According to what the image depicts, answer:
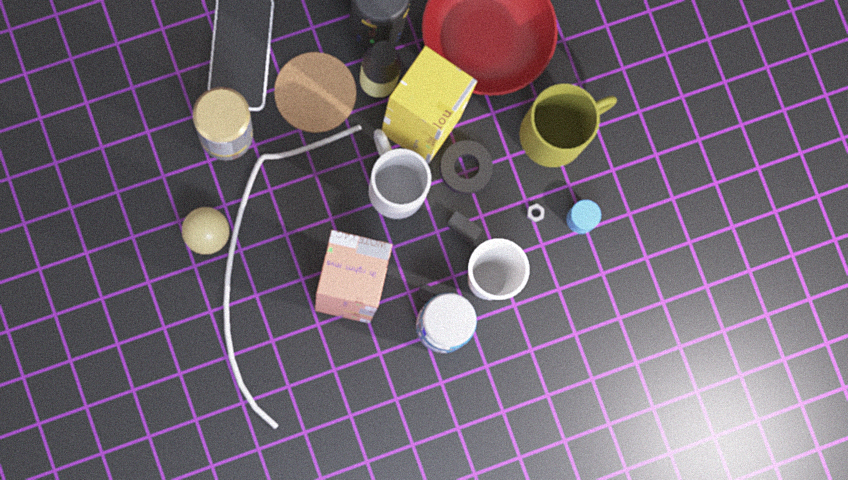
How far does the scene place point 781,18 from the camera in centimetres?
205.3

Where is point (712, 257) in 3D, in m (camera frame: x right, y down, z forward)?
(0.363, 0.022, 2.004)

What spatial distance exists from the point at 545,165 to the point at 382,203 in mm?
227

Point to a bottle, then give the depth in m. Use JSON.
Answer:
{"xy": [380, 70], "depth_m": 1.881}

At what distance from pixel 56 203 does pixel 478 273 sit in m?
0.525

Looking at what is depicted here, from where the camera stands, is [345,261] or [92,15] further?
[92,15]

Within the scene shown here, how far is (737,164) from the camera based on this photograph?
2023 mm

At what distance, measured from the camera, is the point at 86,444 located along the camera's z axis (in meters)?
1.915

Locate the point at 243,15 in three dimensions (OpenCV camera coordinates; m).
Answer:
(-0.226, -0.281, 1.992)

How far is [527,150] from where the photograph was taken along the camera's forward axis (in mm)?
1987

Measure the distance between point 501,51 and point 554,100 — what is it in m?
0.095

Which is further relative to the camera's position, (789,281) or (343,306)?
(789,281)

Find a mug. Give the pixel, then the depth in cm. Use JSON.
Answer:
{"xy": [561, 124], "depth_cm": 200.8}

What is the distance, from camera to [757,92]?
203.7 cm

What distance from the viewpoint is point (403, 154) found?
6.288 feet

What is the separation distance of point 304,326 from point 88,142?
0.350m

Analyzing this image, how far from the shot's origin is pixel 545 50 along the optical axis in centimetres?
199.5

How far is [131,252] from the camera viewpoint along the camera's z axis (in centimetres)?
195.0
